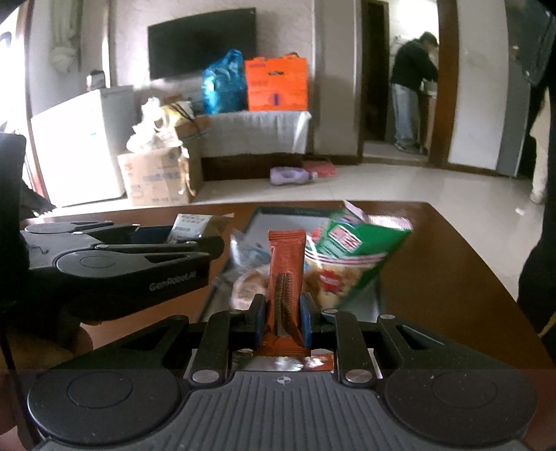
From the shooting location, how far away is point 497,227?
54.94 inches

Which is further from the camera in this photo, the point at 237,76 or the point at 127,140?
the point at 127,140

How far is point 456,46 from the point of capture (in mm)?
1651

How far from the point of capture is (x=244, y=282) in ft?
0.79

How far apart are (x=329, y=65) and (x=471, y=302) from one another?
2213 mm

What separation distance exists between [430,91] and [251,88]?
2421 mm

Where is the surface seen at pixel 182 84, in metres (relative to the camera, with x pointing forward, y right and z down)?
(1.914, -0.907, -1.344)

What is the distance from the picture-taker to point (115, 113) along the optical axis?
1571 millimetres

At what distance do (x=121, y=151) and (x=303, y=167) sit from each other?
1.51 metres

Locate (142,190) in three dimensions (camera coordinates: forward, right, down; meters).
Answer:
(1.581, -0.967, -0.300)

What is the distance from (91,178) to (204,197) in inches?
41.51

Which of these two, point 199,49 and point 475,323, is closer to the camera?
point 475,323

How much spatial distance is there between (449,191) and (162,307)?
7.485ft

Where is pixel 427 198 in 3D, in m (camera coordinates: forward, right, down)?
(1.724, 1.087, -0.268)

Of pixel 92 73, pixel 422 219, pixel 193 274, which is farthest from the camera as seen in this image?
pixel 92 73

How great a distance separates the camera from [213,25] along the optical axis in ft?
5.15

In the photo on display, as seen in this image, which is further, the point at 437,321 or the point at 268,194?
the point at 268,194

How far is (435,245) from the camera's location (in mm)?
382

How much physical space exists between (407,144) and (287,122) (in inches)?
78.82

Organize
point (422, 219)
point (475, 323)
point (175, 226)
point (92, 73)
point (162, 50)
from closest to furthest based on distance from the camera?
1. point (175, 226)
2. point (475, 323)
3. point (422, 219)
4. point (92, 73)
5. point (162, 50)

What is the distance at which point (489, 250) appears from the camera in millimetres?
1179

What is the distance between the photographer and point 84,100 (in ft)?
4.23

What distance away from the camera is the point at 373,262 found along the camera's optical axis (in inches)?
9.44
